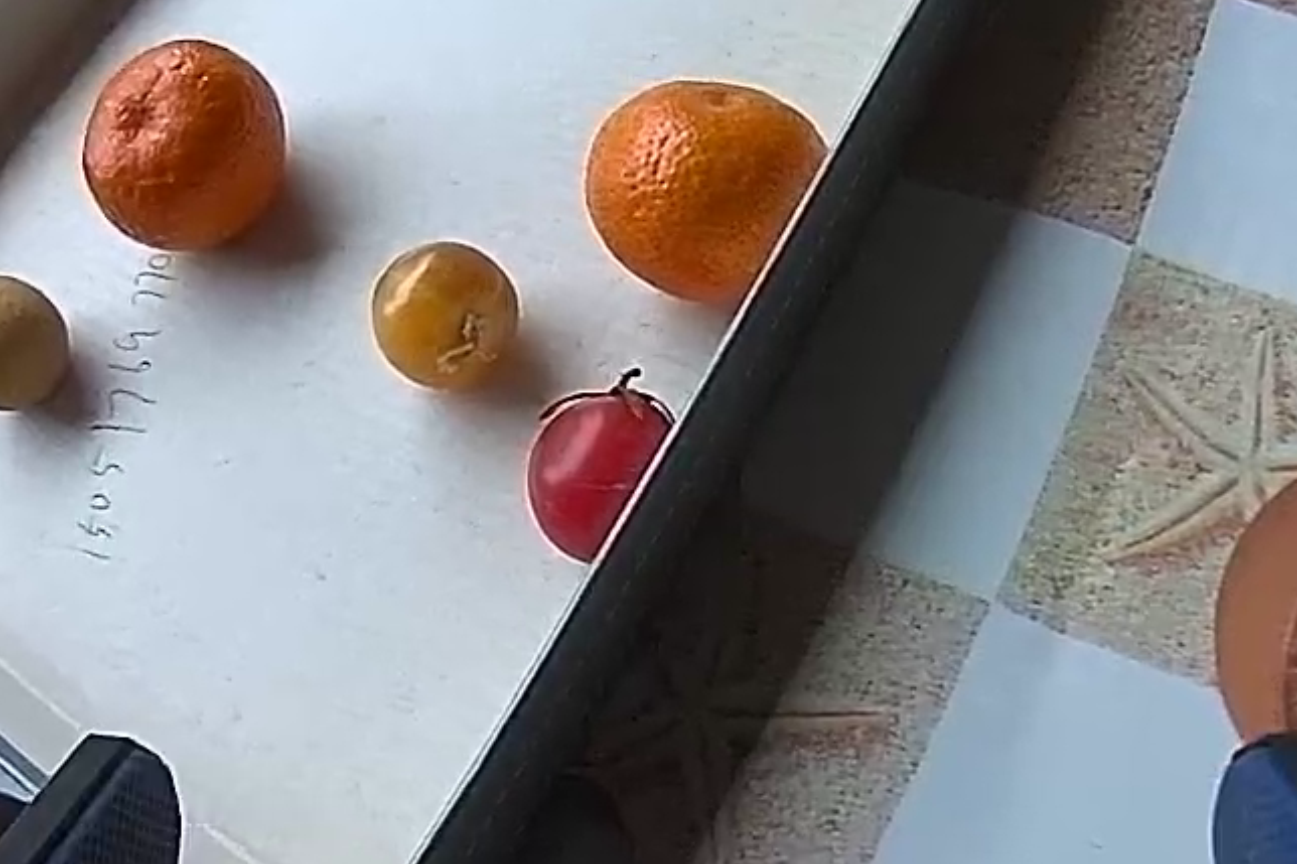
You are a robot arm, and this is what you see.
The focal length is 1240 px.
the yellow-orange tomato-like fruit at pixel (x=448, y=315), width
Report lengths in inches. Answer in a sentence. From the image, the width of the yellow-orange tomato-like fruit at pixel (x=448, y=315) is estimated at 0.9 in.
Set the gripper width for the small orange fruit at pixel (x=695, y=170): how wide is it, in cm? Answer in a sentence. In reality, the small orange fruit at pixel (x=695, y=170) is 3.2 cm wide.
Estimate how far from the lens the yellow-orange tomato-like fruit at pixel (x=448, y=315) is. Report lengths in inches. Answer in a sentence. The distance from the camera to the yellow-orange tomato-like fruit at pixel (x=448, y=315) is 7.4 in.
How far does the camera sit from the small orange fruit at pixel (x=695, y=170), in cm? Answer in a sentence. The z-distance from the camera to the small orange fruit at pixel (x=695, y=170) is 17.8 cm.
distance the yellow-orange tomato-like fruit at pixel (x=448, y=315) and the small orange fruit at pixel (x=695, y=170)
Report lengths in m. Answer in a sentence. The actual distance between the yellow-orange tomato-like fruit at pixel (x=448, y=315) and the small orange fruit at pixel (x=695, y=170) is close to 0.044 m.
